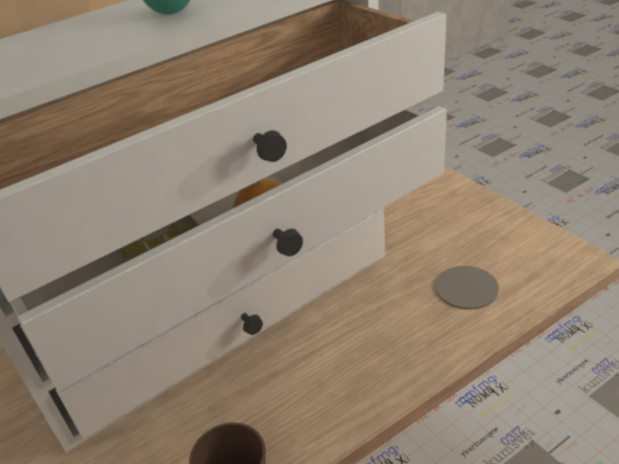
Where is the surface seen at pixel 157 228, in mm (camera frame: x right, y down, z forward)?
(-130, -3, 528)

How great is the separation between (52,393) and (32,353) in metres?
0.108

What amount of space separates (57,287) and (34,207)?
8.30 inches

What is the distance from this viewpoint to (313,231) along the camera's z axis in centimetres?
64.3

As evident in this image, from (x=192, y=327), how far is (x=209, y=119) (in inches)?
13.26

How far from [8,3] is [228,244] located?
1.981 feet

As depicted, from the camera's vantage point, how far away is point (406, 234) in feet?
3.324

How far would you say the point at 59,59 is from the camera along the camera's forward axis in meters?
0.589

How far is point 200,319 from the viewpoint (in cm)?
77.0

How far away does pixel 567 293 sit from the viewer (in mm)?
875

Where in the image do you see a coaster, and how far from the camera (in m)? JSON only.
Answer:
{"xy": [467, 287], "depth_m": 0.897}

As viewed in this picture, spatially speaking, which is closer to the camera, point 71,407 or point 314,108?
point 314,108

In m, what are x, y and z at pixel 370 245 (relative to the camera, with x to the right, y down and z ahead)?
(0.091, 0.020, 0.920)

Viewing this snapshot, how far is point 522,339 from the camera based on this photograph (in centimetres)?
83.2

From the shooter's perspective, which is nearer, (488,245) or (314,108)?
(314,108)

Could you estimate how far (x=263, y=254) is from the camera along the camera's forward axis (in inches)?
24.15

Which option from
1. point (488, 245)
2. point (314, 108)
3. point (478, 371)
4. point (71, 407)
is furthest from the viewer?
point (488, 245)

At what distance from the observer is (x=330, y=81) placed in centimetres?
57.6
